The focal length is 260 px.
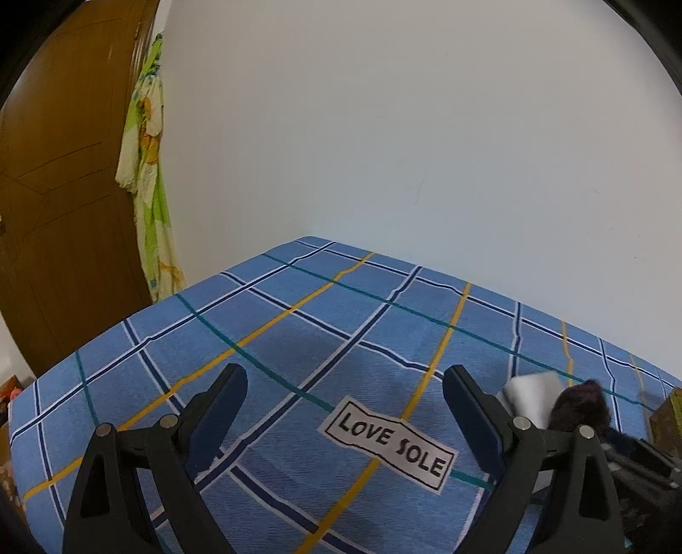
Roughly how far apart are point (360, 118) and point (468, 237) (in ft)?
0.79

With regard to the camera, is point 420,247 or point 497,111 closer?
point 497,111

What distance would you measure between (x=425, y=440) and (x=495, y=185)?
30.7cm

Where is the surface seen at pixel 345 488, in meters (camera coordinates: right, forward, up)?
(0.002, 0.124, -0.115)

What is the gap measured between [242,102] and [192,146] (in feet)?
0.91

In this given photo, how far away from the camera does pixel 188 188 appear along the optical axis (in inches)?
27.19

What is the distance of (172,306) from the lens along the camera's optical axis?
0.871 ft

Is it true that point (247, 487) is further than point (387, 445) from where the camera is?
No

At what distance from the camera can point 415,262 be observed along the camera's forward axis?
39.2cm

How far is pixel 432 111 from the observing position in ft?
0.92

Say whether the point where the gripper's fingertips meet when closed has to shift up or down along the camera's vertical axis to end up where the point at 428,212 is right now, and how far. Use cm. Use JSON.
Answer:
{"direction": "up", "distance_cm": 15.1}

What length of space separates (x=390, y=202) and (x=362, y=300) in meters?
0.17

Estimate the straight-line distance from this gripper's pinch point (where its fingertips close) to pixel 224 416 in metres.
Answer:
0.07

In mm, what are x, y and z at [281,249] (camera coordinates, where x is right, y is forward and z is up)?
(-103, 422, 73)

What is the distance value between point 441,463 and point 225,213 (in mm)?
691

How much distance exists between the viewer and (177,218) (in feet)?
2.65

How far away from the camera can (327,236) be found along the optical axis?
46.5cm

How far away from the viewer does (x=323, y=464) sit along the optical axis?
138 millimetres

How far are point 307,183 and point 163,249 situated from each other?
2.679 feet

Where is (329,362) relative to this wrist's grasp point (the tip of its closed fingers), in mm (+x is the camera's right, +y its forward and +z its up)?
(-12, 87, -24)

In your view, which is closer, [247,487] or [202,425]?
[202,425]

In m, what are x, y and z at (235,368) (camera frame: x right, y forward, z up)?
(-0.044, 0.098, -0.031)

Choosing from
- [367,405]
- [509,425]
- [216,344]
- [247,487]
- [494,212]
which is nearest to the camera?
[509,425]

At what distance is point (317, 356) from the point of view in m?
0.22

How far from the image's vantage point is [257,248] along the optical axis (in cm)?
59.8

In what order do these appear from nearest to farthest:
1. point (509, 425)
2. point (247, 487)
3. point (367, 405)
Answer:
point (509, 425) < point (247, 487) < point (367, 405)

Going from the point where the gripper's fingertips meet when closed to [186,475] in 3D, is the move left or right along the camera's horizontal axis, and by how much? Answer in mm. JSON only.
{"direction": "left", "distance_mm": 38}
